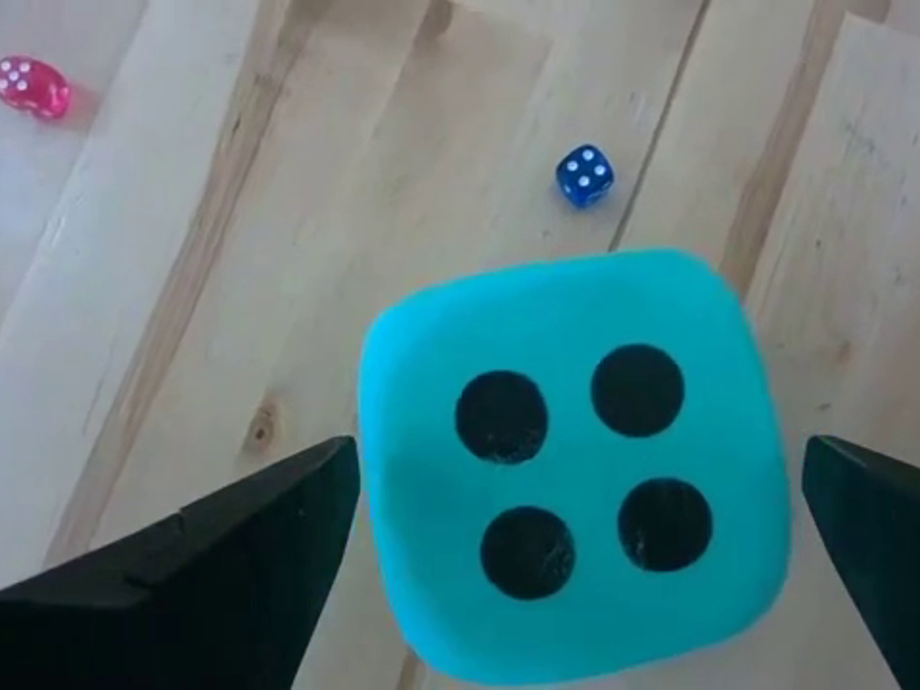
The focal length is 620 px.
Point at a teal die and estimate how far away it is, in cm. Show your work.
Location: (570, 460)
Opposite edges: (368, 511), (778, 424)
Span in the image = √((778 − 368)² + (511 − 424)²) = 419 px
Actual span ≈ 7.7 cm
Depth = focal length × actual span ÷ span in the image = 620 × 7.7 ÷ 419 = 11.4 cm
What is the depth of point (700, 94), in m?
0.203
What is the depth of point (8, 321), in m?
0.196
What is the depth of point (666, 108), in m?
0.202
